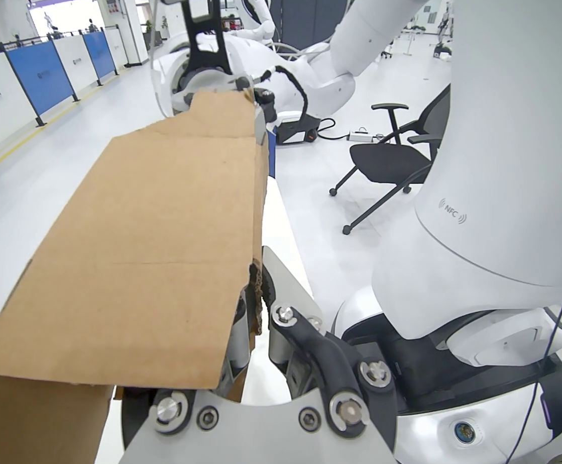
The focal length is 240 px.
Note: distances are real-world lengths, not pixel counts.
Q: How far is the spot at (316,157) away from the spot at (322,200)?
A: About 0.74 m, straight-line.
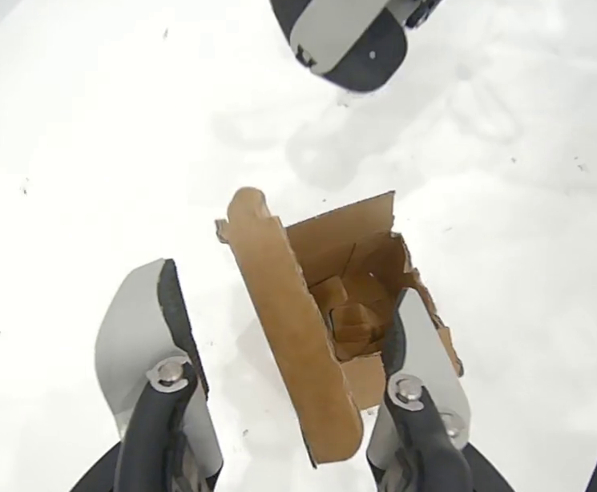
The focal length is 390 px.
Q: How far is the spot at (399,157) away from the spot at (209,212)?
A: About 0.15 m, straight-line.
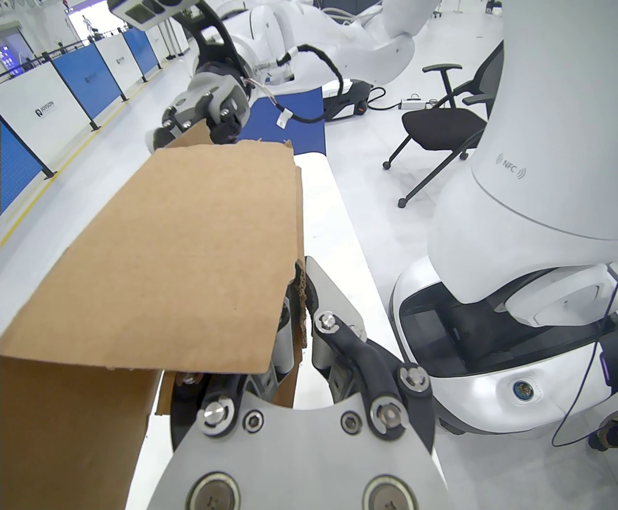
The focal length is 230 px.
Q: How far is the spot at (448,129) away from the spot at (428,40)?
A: About 4.18 m, straight-line.
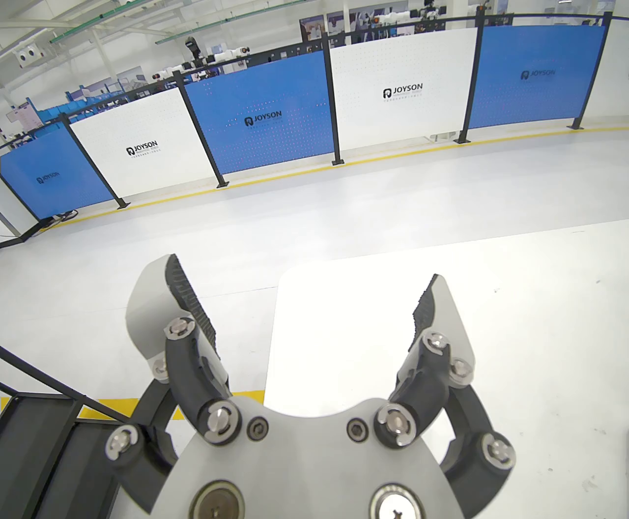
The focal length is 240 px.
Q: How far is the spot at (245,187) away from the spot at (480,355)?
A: About 2.68 m, straight-line.
